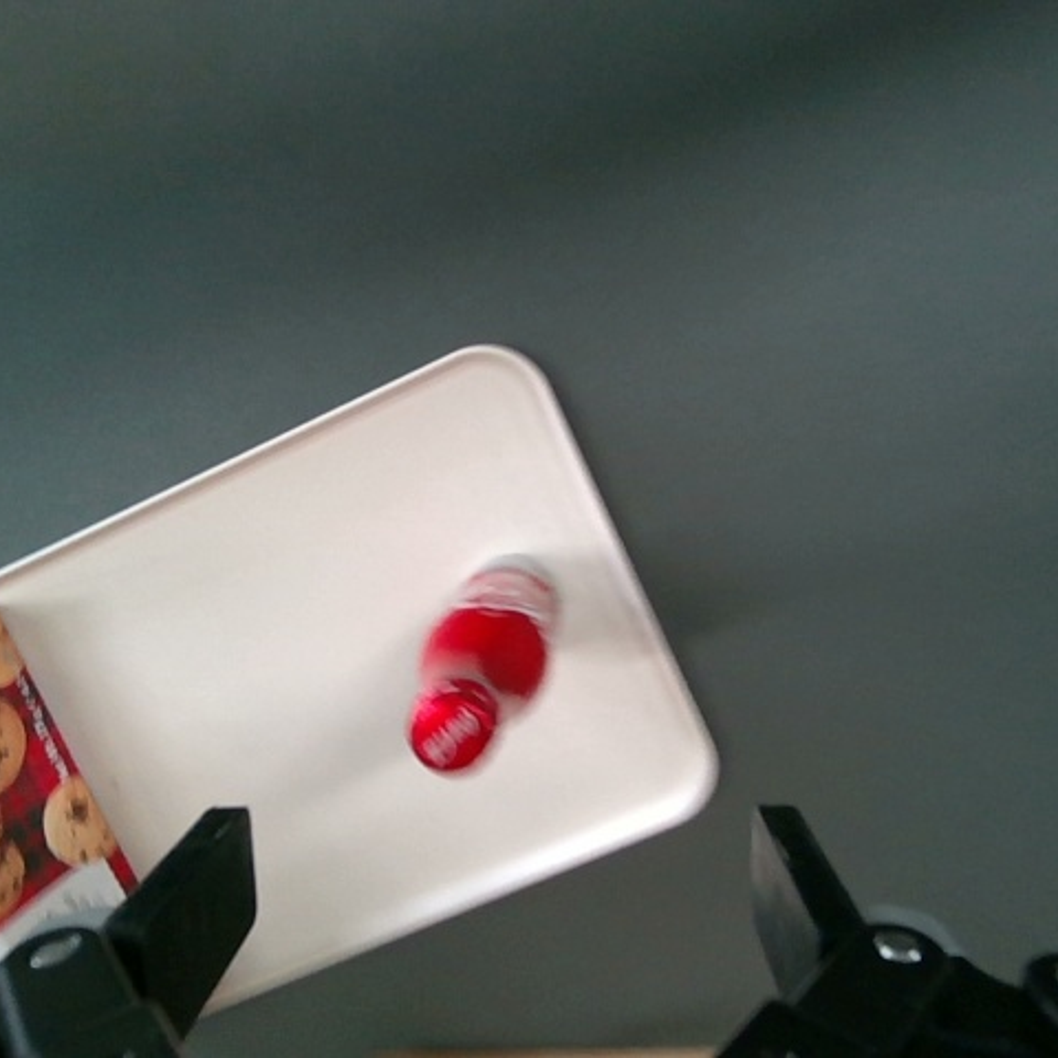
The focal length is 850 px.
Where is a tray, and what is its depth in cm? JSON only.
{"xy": [230, 598], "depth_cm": 44.7}
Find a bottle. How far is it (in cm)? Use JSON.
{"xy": [468, 673], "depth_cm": 31.2}
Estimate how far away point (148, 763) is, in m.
0.46
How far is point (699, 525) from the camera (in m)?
0.44
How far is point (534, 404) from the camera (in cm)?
43.2
